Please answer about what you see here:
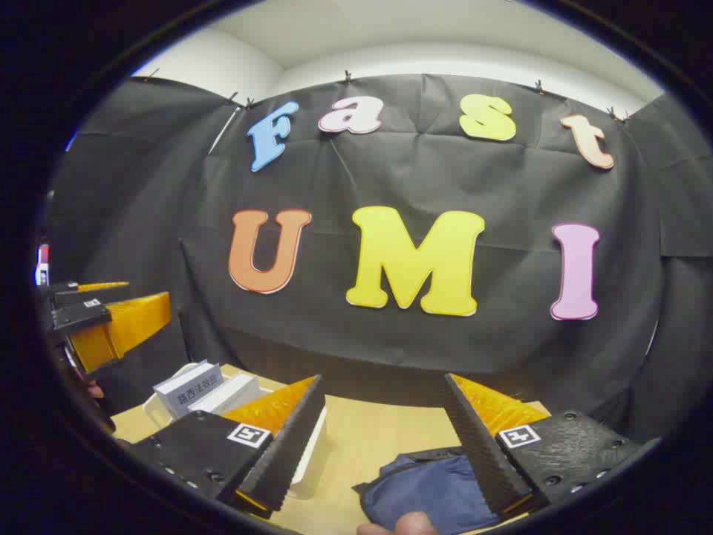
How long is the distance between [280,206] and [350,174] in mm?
237

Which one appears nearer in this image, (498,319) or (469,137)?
(498,319)

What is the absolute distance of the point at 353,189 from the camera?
2.129ft

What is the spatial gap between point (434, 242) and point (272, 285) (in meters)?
0.463

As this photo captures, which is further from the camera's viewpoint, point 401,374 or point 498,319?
point 401,374

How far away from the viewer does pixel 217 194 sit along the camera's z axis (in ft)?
2.133

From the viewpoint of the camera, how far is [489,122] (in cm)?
57.9

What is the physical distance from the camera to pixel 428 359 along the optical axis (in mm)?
540

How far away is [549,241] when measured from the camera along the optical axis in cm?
48.1

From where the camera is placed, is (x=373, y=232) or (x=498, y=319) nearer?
(x=498, y=319)

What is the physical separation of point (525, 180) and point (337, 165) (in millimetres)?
570

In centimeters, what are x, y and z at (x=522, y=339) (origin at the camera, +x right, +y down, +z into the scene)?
(41.0, 20.7, 46.8)

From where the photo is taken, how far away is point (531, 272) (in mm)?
485

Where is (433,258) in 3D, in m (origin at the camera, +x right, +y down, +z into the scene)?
(0.188, -0.027, 0.567)

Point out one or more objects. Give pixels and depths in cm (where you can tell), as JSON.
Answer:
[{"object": "wooden table", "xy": [370, 438], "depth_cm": 41.7}, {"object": "dark blue schoolbag", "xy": [430, 490]}, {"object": "books", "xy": [196, 386]}]

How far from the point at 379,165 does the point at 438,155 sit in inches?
6.98

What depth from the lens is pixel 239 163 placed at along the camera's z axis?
2.234ft

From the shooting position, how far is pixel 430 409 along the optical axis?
53.1cm
